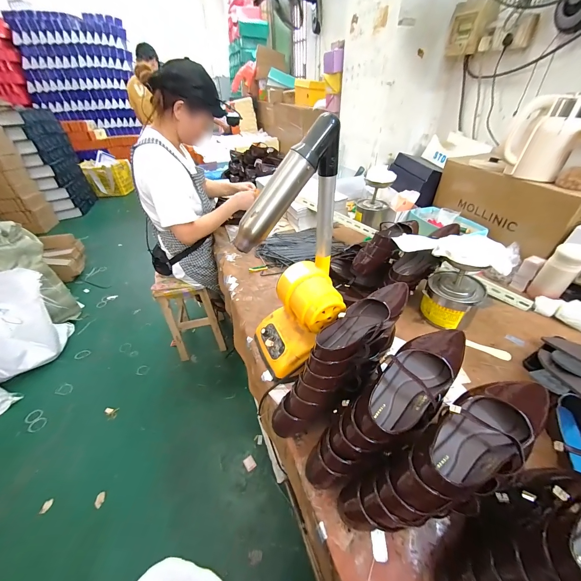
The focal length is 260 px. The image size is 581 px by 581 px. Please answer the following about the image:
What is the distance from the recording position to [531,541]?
31.3 cm

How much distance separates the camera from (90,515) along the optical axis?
103.1cm

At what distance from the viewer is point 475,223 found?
0.956m

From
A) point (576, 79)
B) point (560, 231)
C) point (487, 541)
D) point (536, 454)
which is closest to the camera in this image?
point (487, 541)

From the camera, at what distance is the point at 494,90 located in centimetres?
105.5

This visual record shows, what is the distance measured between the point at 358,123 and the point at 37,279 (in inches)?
74.10

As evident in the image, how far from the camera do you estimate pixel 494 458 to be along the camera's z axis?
347 millimetres

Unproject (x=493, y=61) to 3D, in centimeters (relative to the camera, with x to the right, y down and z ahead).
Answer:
(80.1, -90.5, 102.1)

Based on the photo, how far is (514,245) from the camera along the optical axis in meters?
0.840

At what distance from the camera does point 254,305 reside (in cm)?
81.4

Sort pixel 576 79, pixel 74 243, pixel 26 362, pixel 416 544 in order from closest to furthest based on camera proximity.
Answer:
pixel 416 544
pixel 576 79
pixel 26 362
pixel 74 243

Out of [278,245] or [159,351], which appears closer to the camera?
[278,245]

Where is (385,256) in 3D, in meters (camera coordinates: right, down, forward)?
(0.275, -0.099, 0.752)

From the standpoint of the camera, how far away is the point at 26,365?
1418 millimetres

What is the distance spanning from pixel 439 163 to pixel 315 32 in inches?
70.96

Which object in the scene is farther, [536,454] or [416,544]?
[536,454]

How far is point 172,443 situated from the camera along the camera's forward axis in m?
1.198

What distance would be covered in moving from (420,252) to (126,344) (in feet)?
5.482

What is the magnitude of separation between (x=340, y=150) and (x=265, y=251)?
0.934 metres

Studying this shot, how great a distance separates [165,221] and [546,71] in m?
1.428

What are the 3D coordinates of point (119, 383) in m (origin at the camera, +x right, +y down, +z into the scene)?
(-0.930, 0.507, 1.409)

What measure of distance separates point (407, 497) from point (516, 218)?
0.953 meters

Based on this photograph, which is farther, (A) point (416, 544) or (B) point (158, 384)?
(B) point (158, 384)
